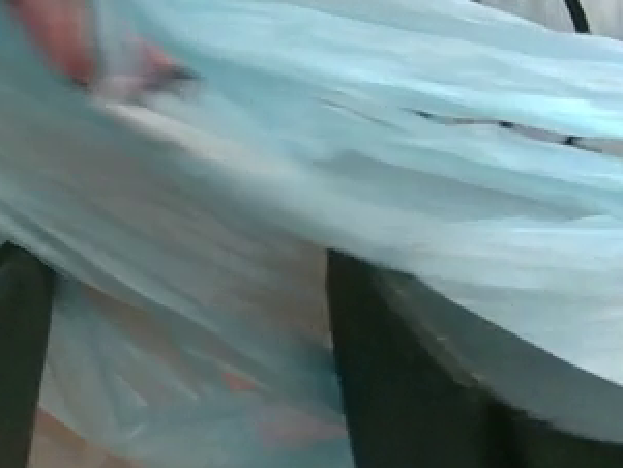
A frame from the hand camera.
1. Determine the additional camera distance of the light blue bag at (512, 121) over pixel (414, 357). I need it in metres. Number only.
0.024
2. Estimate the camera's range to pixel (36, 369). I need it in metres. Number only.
0.131
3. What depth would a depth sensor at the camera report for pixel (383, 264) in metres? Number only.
0.119
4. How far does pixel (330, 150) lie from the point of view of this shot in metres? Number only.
0.114
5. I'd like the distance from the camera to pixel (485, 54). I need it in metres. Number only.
0.120
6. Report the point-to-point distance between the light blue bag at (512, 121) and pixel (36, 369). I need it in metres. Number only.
0.084
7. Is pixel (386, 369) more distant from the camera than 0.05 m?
yes
